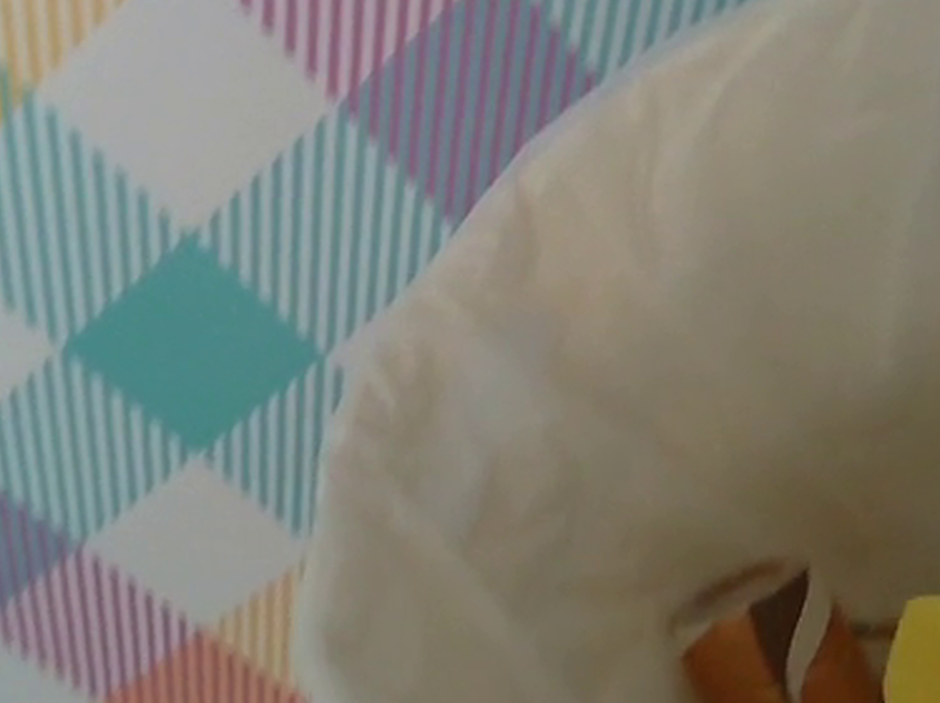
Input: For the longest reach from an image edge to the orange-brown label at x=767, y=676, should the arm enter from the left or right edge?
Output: Left
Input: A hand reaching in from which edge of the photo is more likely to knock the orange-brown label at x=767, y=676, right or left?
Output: Right
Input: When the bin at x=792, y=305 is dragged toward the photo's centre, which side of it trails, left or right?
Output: Right
